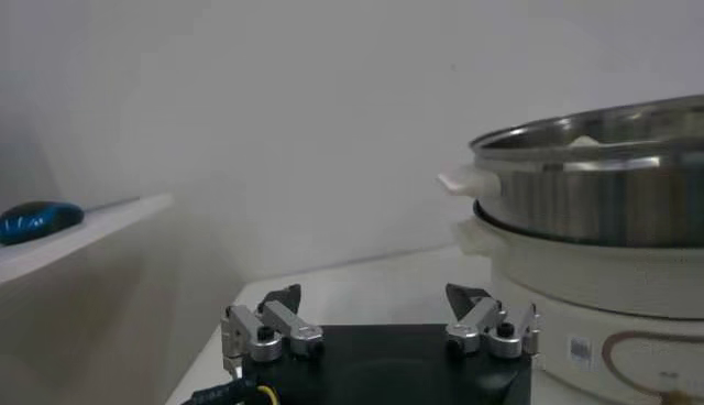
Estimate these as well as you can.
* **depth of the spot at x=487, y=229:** 0.355 meters
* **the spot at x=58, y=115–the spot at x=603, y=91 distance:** 0.971 meters
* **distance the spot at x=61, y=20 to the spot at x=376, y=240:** 0.668 meters
